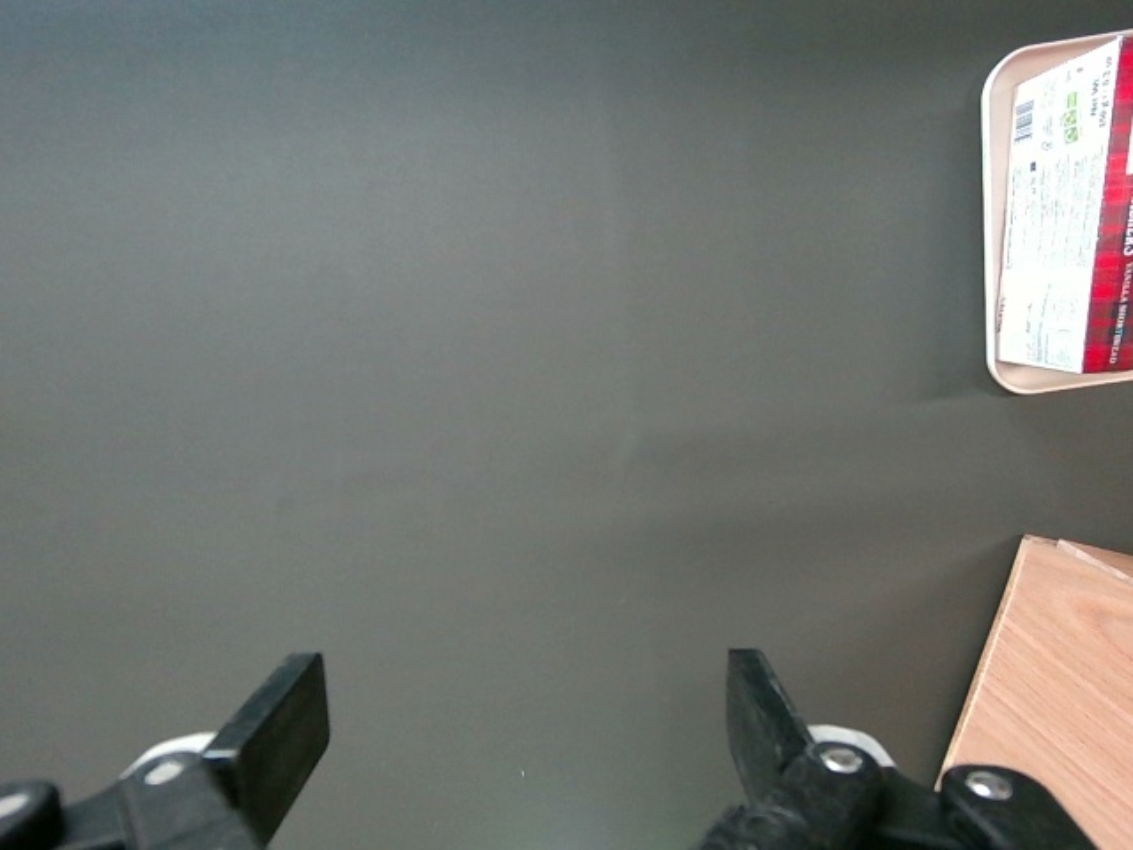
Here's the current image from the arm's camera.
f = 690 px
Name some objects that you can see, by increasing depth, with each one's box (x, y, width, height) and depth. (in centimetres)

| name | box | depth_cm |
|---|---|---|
| red and white box | [997, 35, 136, 339] | 45.4 |
| beige plastic tray | [981, 32, 152, 363] | 49.9 |

